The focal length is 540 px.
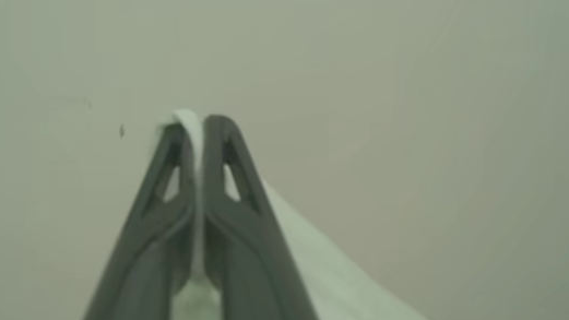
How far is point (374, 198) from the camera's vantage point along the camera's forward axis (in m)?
0.510

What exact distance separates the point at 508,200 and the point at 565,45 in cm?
16.6

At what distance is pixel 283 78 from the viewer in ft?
1.462

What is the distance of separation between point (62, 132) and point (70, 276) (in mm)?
114

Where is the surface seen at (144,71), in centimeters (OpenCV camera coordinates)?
(-10.7, -6.8, 39.1)

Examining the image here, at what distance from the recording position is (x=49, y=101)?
363 millimetres

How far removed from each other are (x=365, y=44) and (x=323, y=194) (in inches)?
5.39

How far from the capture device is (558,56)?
22.61 inches

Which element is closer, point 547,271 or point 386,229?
point 386,229

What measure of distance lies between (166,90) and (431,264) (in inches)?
12.59

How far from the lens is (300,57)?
17.67 inches

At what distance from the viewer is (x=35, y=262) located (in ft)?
1.251

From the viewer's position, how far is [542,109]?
58.1 centimetres

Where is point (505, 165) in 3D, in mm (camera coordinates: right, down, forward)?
(217, 4, 576)

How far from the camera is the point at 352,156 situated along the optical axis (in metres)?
0.491

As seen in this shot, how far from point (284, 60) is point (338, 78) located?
0.054m

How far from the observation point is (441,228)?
55.4 centimetres

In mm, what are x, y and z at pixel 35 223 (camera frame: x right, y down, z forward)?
(-186, 49, 376)

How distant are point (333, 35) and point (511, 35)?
0.194 m
